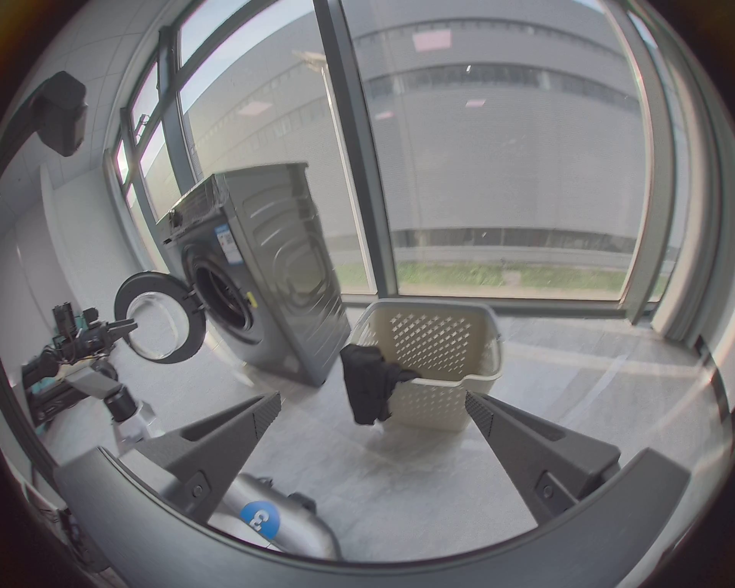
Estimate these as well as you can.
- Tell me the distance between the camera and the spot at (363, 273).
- 1151 mm
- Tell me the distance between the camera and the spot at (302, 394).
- 783 mm
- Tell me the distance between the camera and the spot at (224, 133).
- 896 mm
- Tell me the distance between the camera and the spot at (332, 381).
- 817 mm
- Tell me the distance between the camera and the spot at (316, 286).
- 755 mm
